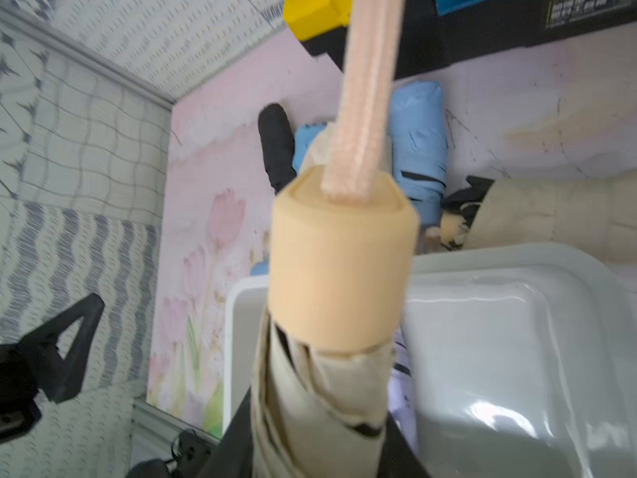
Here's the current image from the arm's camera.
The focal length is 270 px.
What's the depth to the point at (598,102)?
approximately 10.2 inches
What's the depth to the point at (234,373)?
approximately 10.5 inches
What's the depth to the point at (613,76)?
approximately 10.1 inches
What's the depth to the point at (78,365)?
approximately 8.5 inches
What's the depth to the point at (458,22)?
approximately 10.4 inches
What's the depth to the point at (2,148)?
approximately 18.7 inches
